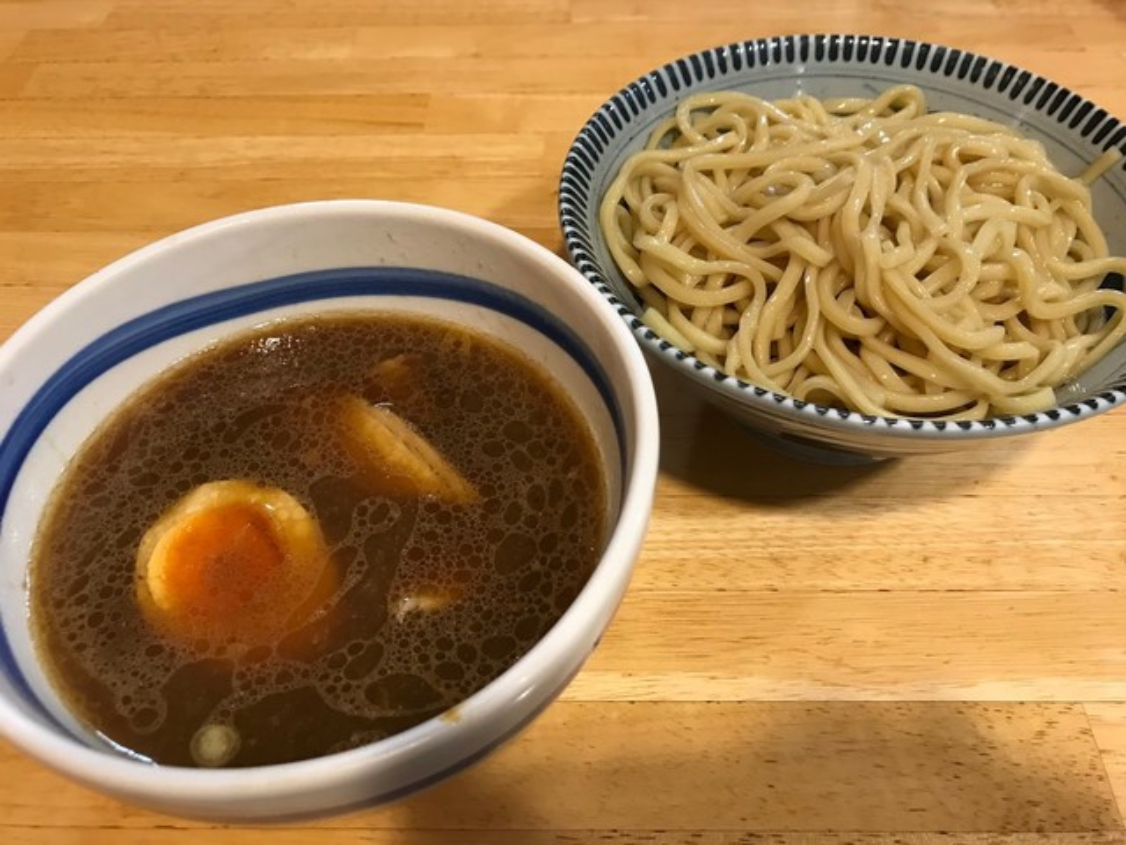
camera range to the halved soft-boiled egg at (233, 567) (inches) ... 12.2
farther object (pixel (727, 451) | pixel (255, 245)) ... pixel (727, 451)
sensor-to-pixel (224, 298) distance (inches) ... 13.3
pixel (472, 374) range from camera (inches) ... 13.4
spatial distance pixel (727, 451) to the halved soft-boiled egg at (233, 567) (inches) ... 5.8
pixel (224, 298) / pixel (255, 245) distance (inches) ... 0.7
